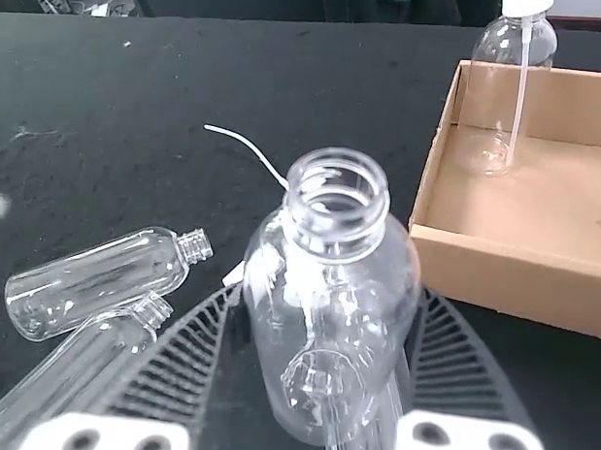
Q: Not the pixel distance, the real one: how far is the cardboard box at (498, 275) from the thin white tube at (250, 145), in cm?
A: Somewhere around 18.1 cm.
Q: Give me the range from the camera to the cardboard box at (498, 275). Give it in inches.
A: That's 8.5 in.
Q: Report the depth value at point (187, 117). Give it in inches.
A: 13.7 in.
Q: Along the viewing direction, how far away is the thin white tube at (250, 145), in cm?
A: I'd say 31.1 cm.
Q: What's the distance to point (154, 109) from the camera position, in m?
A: Roughly 0.360 m.
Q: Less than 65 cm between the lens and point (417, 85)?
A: yep
